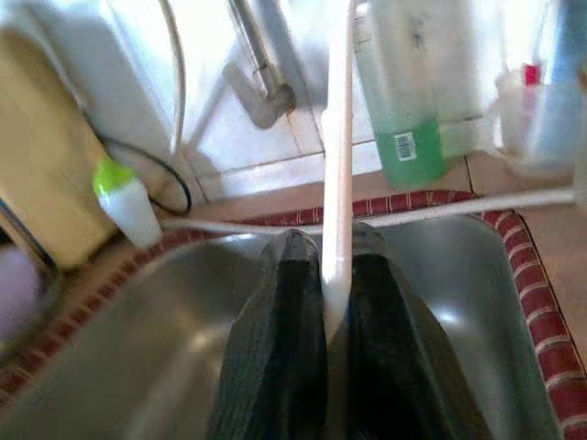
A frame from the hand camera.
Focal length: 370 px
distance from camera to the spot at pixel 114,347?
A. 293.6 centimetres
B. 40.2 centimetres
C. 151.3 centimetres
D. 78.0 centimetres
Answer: B
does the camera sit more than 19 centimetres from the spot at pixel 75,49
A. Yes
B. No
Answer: A
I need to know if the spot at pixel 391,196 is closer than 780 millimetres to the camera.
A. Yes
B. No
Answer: A
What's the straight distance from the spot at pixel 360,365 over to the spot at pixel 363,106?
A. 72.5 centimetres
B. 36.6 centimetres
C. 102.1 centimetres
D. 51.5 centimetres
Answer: B
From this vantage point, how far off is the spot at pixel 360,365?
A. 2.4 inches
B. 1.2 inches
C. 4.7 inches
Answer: A
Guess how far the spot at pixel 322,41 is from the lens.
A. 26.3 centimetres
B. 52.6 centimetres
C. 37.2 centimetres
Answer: C
